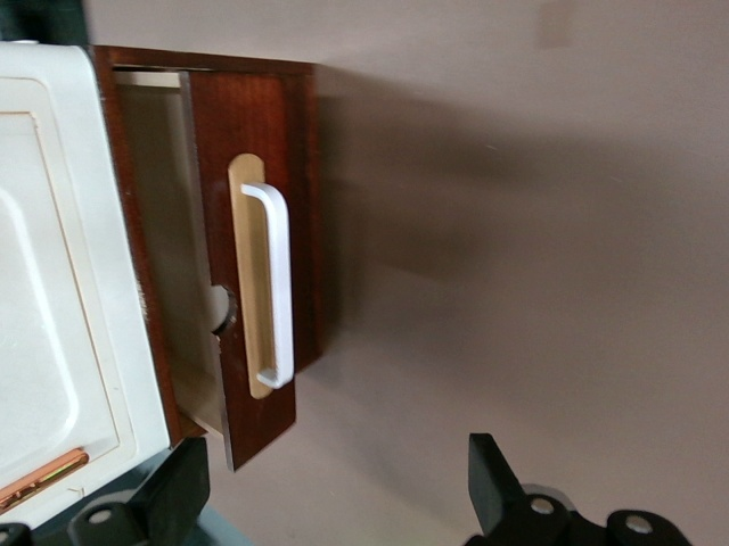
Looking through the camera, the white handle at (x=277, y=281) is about 368 mm away.
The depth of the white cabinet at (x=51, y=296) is 306 mm.
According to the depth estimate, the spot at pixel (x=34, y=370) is 310 mm from the camera.
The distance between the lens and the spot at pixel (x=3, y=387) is 299 mm.
